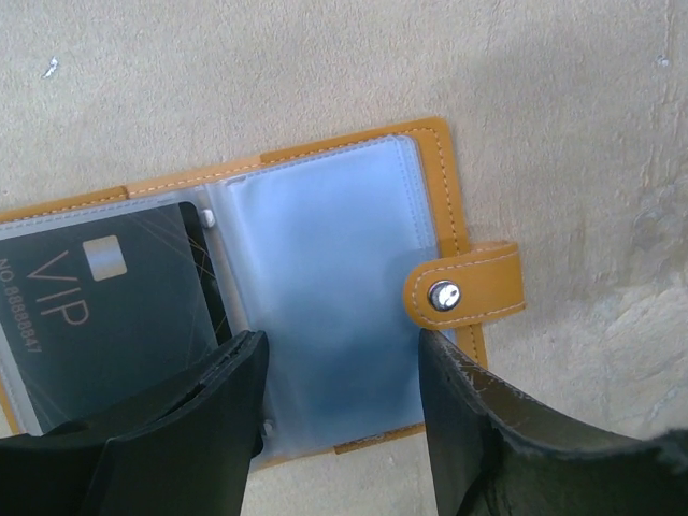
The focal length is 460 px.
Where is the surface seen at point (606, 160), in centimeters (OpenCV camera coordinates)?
(8.7, -3.2, 14.8)

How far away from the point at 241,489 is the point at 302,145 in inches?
3.88

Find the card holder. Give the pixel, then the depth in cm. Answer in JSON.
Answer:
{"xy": [332, 215], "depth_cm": 14.4}

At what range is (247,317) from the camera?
147 millimetres

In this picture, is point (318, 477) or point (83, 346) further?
point (318, 477)

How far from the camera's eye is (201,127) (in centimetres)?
14.6

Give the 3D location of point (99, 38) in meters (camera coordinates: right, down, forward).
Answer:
(-0.073, -0.066, 0.141)

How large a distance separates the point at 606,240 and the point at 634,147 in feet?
0.103

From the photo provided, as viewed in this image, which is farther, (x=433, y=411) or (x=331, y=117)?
(x=331, y=117)

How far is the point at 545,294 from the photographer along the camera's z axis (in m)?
0.155

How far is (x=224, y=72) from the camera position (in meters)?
0.143

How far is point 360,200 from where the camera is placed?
0.144 m

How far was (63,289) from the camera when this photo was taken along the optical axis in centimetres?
13.7

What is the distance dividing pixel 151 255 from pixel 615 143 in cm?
15.1

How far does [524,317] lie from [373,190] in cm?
6.8

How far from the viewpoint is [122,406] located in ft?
0.277

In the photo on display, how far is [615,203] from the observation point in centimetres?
15.0
